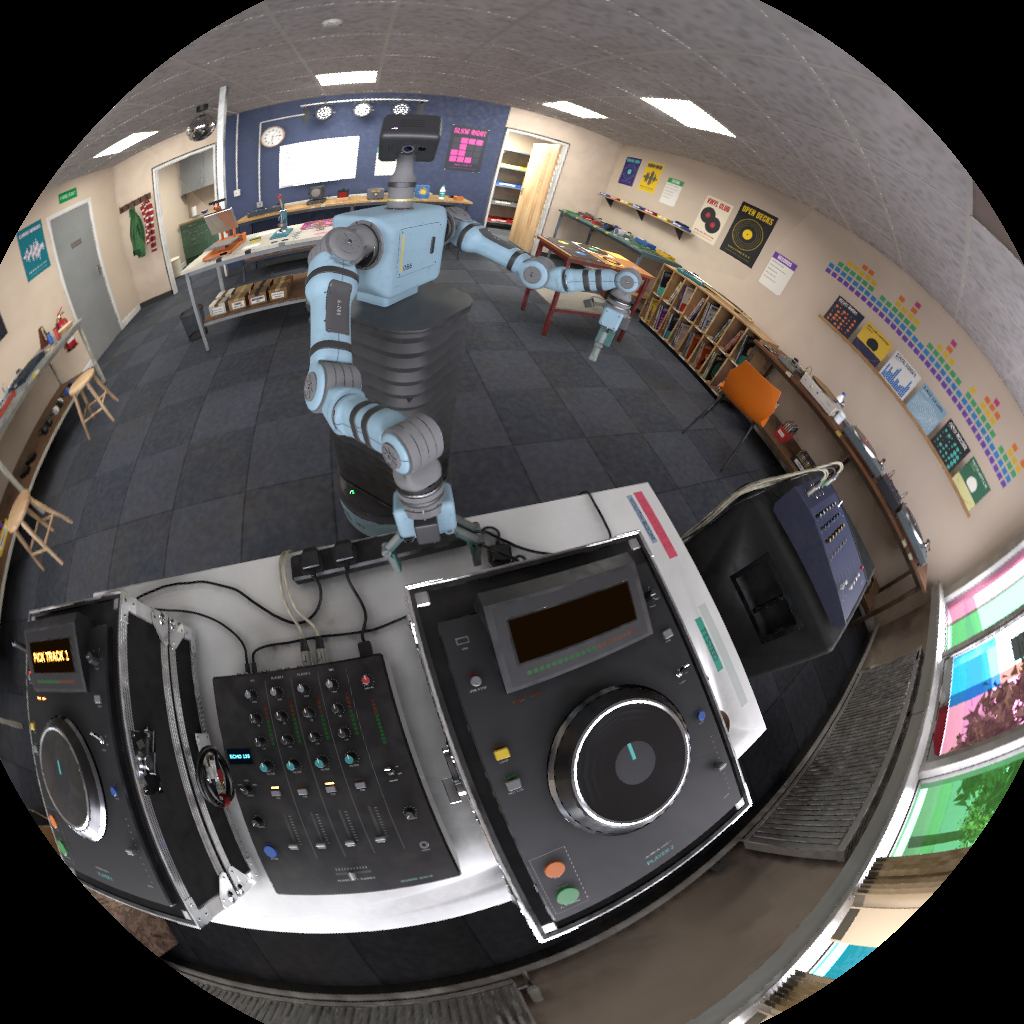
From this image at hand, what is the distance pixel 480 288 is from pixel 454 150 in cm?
235.2

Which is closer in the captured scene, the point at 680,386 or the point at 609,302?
the point at 609,302

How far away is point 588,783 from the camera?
0.28 m

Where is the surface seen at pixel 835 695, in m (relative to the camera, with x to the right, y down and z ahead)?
(2.360, 1.339, 1.434)

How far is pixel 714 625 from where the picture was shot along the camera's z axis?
2.407 ft

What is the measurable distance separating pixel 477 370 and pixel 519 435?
0.67 meters

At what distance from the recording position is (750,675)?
2.850 feet

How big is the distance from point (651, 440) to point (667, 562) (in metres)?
1.70

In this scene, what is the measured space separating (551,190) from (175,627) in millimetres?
5980

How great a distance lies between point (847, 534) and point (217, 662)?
1.71m

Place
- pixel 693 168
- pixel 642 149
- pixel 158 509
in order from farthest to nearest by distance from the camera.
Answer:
pixel 642 149 → pixel 693 168 → pixel 158 509

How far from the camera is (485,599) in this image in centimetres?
37.5

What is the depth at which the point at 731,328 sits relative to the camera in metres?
2.56

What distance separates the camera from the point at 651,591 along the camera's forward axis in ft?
1.46

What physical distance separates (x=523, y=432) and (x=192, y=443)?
2.11 m

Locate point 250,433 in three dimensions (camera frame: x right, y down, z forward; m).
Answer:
(-1.534, -0.460, 1.567)

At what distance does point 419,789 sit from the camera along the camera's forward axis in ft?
1.21

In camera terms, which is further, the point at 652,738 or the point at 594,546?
the point at 594,546

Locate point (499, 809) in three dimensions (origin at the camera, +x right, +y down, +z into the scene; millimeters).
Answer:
(-14, 335, 284)

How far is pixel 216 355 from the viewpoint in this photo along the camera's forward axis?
186.5cm

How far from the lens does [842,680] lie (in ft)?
4.96

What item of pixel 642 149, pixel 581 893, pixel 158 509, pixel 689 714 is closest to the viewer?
pixel 581 893

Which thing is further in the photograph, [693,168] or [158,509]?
[693,168]
